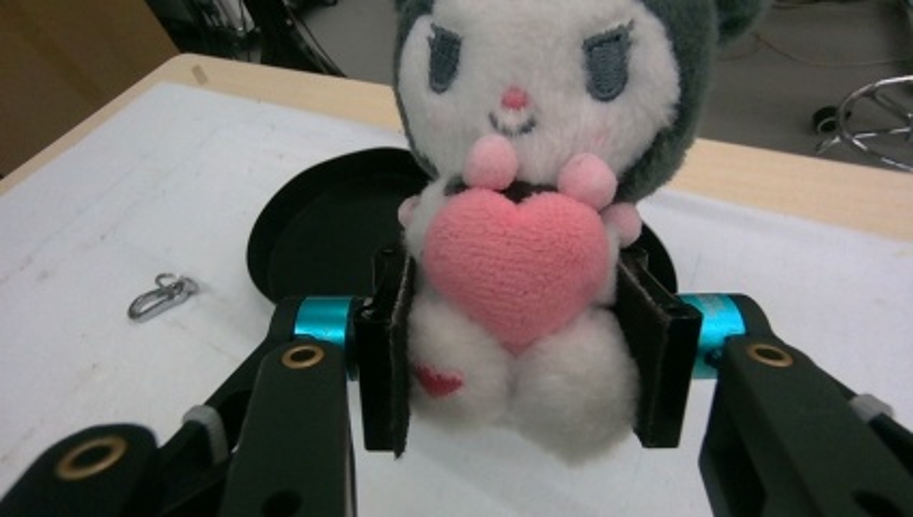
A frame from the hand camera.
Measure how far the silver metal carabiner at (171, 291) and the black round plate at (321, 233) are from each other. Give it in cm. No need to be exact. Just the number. 12
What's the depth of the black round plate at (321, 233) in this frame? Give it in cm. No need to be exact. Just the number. 37
